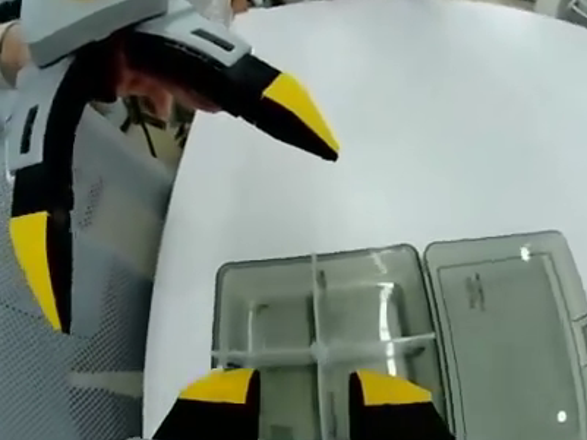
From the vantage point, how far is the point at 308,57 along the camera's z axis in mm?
390

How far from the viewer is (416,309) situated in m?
0.167

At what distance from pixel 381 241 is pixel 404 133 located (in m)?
0.122

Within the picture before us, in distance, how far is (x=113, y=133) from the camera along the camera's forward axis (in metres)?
0.248

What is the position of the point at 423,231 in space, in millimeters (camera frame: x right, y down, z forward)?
(96, 8, 216)

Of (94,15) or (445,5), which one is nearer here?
(94,15)

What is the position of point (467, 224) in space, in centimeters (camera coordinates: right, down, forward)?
(13.3, 0.2, 21.1)

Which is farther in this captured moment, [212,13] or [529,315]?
[212,13]

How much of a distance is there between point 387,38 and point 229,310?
1.429 feet

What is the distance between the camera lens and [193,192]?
0.925 ft

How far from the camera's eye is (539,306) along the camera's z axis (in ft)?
0.467

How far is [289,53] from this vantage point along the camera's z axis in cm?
40.8

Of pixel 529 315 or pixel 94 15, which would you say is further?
pixel 529 315

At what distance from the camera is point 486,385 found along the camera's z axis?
12.6cm

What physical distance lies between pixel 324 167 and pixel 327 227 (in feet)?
0.204

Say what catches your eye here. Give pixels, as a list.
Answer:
- seated clear divider [316, 307]

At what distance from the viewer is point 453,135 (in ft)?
0.869

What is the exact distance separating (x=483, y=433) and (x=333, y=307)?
4.92 inches
